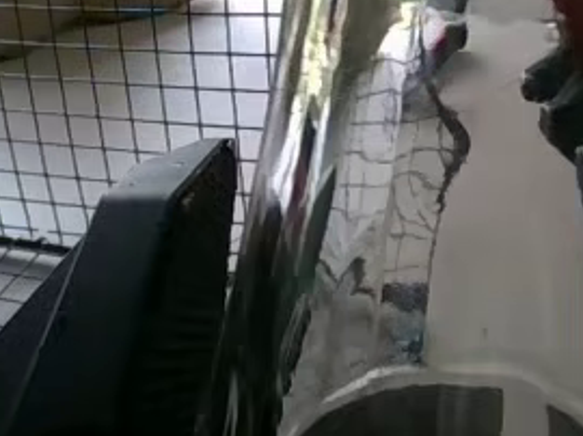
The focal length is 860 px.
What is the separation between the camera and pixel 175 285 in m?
0.072

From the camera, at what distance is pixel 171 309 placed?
7.0 centimetres

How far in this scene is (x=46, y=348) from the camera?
6.8 centimetres

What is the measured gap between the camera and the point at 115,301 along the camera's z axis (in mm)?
69

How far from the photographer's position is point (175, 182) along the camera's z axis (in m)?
0.081
